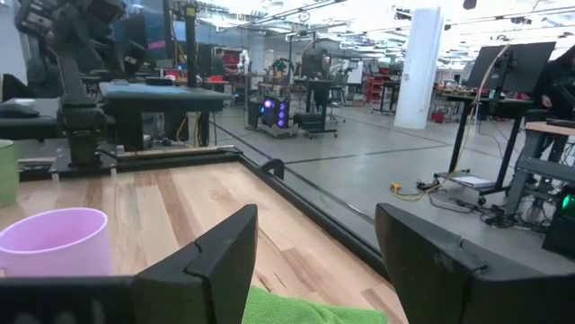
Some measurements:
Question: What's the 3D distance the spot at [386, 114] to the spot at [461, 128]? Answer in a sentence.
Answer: It's about 3.37 m.

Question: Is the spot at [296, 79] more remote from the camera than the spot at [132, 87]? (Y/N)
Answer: Y

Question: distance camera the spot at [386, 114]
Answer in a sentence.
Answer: The spot at [386, 114] sits about 6.39 m away.

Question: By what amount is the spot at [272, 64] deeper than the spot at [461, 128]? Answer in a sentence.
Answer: It's 2.29 m farther away.

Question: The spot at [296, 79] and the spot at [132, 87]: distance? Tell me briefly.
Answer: Estimated: 4.06 m.

